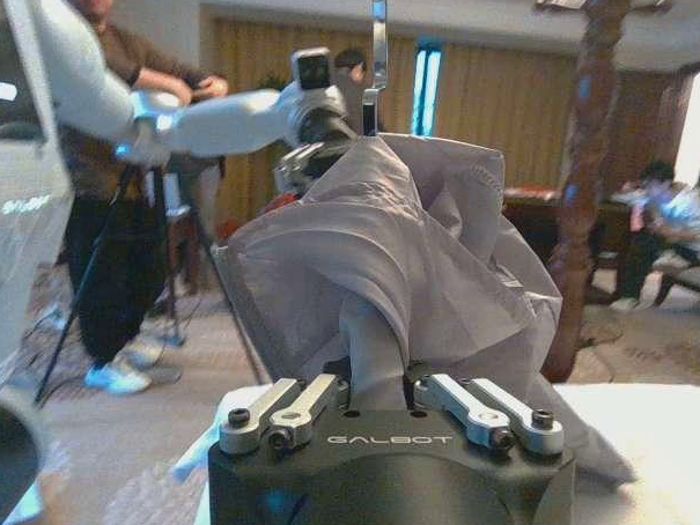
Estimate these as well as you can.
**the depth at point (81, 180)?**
1.58 m

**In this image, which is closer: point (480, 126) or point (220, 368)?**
point (220, 368)

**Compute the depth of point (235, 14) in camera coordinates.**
4.21 m

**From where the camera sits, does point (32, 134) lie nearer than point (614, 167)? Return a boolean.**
true

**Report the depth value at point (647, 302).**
3.65 m

